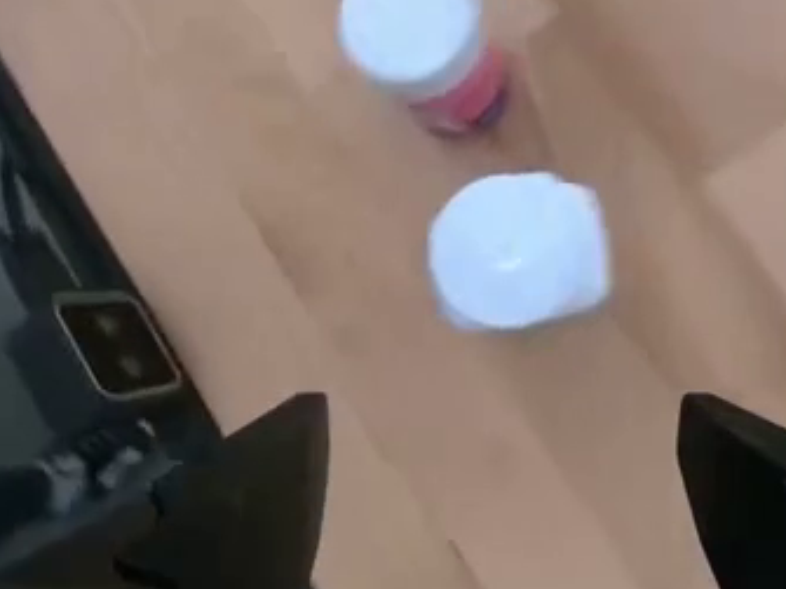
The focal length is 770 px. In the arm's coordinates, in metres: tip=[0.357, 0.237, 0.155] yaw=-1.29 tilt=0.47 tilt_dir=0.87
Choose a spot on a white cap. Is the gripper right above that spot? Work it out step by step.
White cap: pixel (425, 26)
Where the gripper would land: (599, 356)
Error right in the image: about -0.040 m
Error up in the image: about 0.092 m
Image right, in the arm's axes = (cos(yaw), sin(yaw)) = (cos(-1.29), sin(-1.29)) = (0.277, -0.961)
Image up, in the arm's axes = (-sin(yaw), cos(yaw)) = (0.961, 0.277)
Move = error right * image right + error up * image up = -0.040 * (0.277, -0.961) + 0.092 * (0.961, 0.277) = (0.077, 0.064) m
Goal = tip + move = (0.357, 0.237) + (0.077, 0.064) = (0.434, 0.301) m
Length of the move = sqrt(0.077^2 + 0.064^2) = 0.100 m
Lined up (within 0.02 m)? 0.100 >= 0.02, so no
